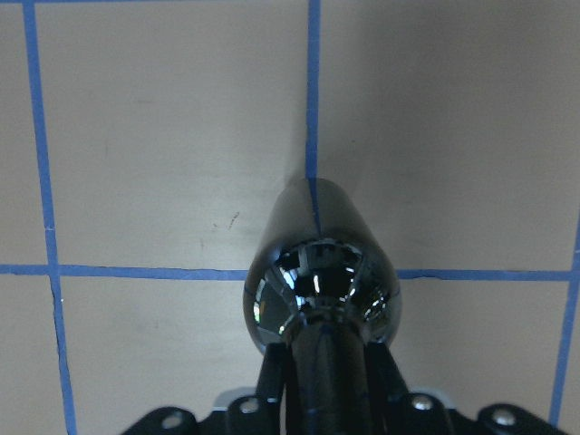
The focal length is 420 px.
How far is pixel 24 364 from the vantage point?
413 millimetres

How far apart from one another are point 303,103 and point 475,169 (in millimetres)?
160

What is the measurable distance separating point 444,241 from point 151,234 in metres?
0.266

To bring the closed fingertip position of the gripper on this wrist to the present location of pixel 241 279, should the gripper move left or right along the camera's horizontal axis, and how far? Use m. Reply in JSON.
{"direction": "left", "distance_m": 0.061}

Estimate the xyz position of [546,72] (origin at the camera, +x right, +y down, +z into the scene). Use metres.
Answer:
(0.210, -0.120, 0.347)

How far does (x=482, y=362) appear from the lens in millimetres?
400

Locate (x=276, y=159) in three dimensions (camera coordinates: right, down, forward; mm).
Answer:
(-15, -50, 368)

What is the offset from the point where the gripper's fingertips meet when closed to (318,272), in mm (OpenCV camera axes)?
(-2, -35, 14)

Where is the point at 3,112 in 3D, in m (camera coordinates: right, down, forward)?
(-0.255, -0.091, 0.366)

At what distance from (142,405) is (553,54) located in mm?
493

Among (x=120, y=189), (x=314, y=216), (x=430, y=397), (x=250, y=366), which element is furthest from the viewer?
(x=250, y=366)

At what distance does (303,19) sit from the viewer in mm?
344

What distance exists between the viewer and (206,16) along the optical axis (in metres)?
0.346

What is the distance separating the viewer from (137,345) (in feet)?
1.331

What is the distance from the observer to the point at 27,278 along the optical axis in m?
0.395

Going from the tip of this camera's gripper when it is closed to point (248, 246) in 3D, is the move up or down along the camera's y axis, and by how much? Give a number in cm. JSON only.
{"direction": "up", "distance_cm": 3.1}

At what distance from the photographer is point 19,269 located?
394 millimetres

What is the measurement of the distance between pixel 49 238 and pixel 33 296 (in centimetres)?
6.2

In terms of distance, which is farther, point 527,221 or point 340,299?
point 527,221

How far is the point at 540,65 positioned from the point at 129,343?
1.459 feet

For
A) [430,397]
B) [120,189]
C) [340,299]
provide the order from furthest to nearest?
1. [120,189]
2. [340,299]
3. [430,397]

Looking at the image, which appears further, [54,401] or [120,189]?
[54,401]

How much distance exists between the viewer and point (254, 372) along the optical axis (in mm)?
408

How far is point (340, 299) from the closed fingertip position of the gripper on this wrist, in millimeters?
27

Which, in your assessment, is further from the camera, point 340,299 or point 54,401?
point 54,401

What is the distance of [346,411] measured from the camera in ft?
0.373

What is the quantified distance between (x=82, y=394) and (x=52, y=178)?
216mm
